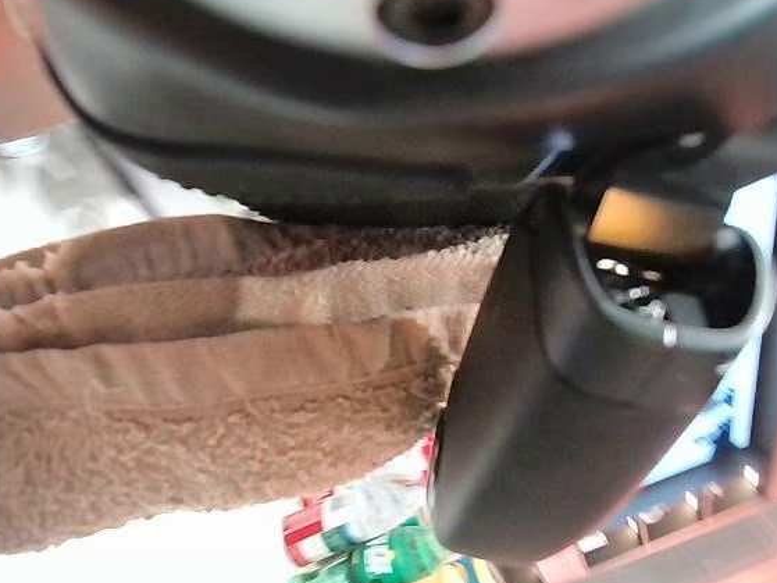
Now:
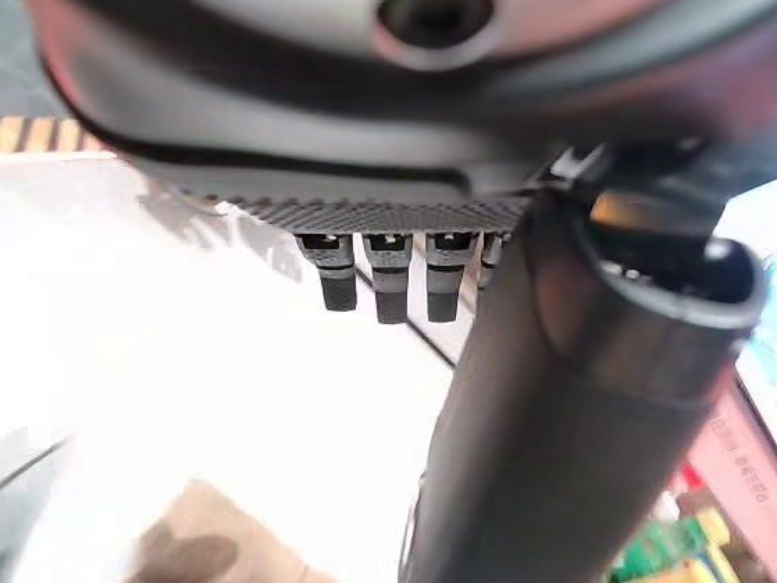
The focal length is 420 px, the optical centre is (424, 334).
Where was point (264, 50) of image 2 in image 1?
on the gripper
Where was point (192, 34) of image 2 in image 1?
on the gripper
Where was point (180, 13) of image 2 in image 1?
on the gripper
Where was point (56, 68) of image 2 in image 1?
on the gripper
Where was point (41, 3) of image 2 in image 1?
on the gripper
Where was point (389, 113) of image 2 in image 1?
on the gripper
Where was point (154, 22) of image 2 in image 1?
on the gripper
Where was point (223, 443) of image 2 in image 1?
out of view
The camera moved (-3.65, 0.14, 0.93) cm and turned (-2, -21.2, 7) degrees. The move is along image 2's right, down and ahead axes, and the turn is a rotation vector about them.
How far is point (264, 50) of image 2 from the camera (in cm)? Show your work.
Match in image 1: it moves with the camera, so can't triangulate
Depth ≈ 4.5 cm
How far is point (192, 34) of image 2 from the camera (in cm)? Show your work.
Match in image 1: it moves with the camera, so can't triangulate
Depth ≈ 4.3 cm
